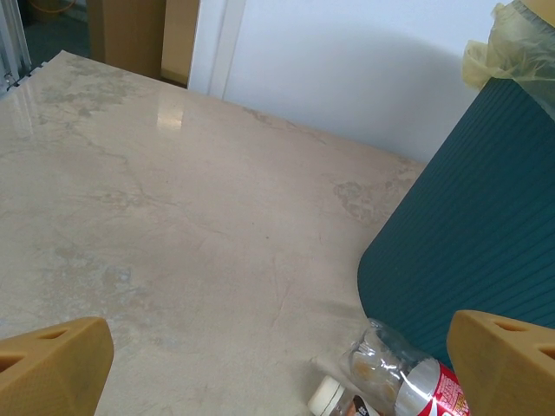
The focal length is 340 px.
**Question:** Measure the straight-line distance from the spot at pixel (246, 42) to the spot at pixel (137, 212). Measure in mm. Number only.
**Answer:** 324

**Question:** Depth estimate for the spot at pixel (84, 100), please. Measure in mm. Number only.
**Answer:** 461

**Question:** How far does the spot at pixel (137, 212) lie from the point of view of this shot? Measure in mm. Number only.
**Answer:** 369

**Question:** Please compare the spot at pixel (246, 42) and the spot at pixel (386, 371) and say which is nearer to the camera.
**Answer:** spot at pixel (386, 371)

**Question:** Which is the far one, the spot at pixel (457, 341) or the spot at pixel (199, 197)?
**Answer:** spot at pixel (199, 197)

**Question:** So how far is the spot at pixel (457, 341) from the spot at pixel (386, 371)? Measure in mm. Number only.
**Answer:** 238

